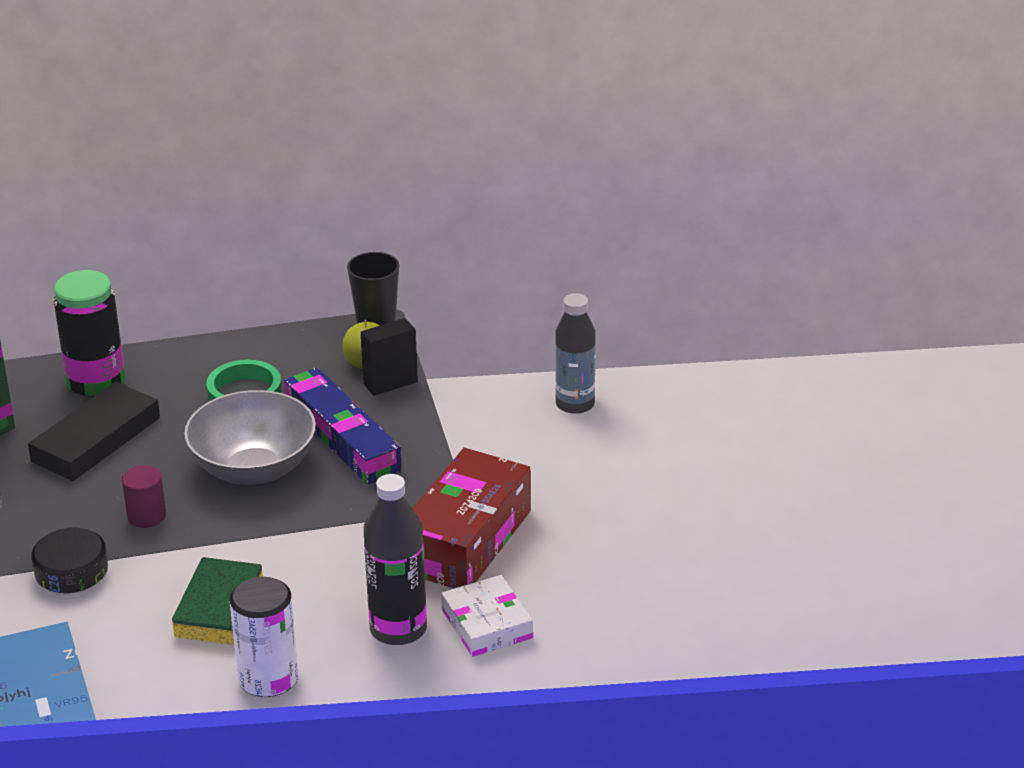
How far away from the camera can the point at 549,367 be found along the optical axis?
11.220 ft

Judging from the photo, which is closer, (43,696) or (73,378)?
(43,696)

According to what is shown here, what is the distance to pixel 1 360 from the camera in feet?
9.299

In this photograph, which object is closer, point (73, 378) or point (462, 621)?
point (462, 621)

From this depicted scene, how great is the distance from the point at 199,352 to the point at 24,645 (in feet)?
1.956

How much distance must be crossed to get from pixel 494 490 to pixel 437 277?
2.296 feet

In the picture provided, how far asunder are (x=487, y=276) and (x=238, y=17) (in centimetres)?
53.9

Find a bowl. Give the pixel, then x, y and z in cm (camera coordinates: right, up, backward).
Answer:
(250, 436), at (-32.6, -6.5, -286.1)

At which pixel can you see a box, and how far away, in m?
[94, 431], 2.840 m

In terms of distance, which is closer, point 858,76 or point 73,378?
point 73,378

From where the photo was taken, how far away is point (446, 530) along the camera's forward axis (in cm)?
261.5

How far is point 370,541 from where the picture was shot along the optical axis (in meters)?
2.486

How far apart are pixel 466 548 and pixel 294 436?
355 millimetres

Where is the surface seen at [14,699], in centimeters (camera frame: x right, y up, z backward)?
(-53.8, -34.1, -248.2)

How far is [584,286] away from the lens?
3.342m

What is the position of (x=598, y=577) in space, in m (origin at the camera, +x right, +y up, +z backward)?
(0.100, -0.223, -2.650)

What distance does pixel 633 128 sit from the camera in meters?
3.197

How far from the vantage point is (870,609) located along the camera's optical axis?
2599 mm

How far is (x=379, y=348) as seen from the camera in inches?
114.48
